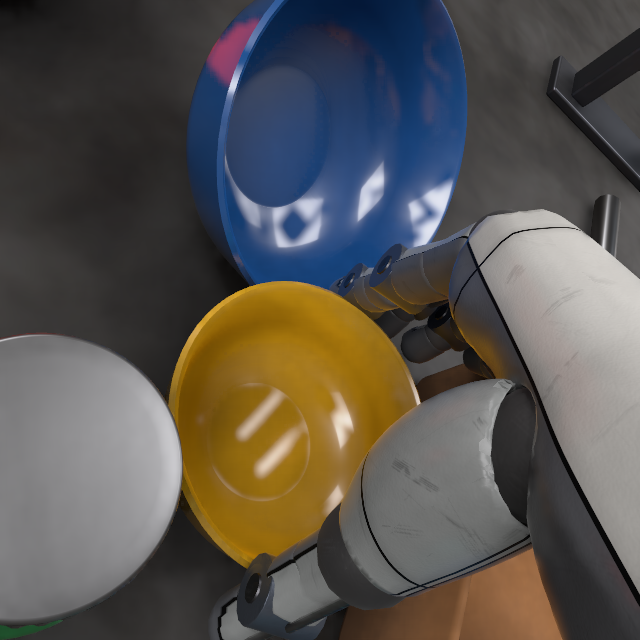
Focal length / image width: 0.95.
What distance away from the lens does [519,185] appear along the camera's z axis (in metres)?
0.364

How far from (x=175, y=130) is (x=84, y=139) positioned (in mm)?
36

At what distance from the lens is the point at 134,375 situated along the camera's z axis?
114mm

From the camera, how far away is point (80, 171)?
209 millimetres

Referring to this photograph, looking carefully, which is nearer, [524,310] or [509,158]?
[524,310]

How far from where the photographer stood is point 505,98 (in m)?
0.388

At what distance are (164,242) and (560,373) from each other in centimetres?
16.1

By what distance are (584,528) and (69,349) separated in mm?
87

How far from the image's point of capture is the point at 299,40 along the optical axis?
221 mm

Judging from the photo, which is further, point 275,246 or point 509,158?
point 509,158

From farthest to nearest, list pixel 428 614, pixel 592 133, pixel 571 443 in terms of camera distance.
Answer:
1. pixel 592 133
2. pixel 428 614
3. pixel 571 443

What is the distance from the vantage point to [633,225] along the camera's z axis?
0.432 meters

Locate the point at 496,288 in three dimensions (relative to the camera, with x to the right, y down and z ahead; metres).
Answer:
(0.034, -0.006, 0.116)

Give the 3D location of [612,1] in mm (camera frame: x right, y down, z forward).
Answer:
(265, -288, 553)

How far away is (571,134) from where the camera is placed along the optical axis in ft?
1.390

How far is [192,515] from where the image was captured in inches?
6.20

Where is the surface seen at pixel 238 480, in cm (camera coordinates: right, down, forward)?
(-2.6, 5.2, 19.8)

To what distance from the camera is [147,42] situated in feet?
0.797

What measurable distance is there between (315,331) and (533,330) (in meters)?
0.118

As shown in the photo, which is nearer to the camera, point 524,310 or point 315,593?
point 524,310

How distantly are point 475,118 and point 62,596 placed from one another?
337 millimetres

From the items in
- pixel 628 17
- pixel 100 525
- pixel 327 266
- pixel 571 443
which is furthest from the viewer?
pixel 628 17

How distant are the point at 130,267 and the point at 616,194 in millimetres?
362
